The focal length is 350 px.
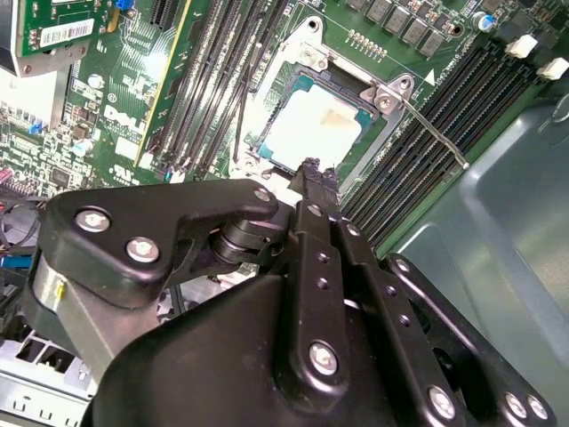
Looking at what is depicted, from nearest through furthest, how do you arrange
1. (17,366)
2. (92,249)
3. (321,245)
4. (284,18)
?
1. (92,249)
2. (321,245)
3. (284,18)
4. (17,366)

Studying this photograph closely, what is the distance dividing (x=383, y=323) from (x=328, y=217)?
0.159 feet

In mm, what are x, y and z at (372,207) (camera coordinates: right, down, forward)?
(57, -3, 225)

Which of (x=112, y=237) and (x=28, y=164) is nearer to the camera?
(x=112, y=237)

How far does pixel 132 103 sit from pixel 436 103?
0.555 ft

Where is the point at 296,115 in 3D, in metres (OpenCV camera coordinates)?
(0.007, -0.052, 0.190)

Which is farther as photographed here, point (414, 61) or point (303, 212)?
point (414, 61)

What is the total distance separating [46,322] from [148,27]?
157 mm

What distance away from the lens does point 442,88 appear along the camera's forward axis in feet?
0.598

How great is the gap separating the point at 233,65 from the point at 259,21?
0.082 feet

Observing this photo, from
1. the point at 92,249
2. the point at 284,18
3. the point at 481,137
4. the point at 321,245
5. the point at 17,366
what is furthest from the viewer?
the point at 17,366

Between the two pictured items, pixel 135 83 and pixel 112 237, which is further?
pixel 135 83

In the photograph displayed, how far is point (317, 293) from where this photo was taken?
0.257 feet

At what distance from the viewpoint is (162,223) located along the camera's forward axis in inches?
3.18

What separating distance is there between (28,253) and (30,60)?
0.172 metres

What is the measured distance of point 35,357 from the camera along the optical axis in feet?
0.770

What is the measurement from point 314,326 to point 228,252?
0.048 metres

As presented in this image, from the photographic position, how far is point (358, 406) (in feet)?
0.212

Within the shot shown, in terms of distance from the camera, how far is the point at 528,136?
182 mm

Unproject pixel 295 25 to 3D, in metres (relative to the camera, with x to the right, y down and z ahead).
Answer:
(0.006, -0.092, 0.172)

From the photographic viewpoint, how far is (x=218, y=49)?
0.590ft

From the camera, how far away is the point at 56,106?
7.94 inches

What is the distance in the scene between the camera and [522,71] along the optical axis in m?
0.165
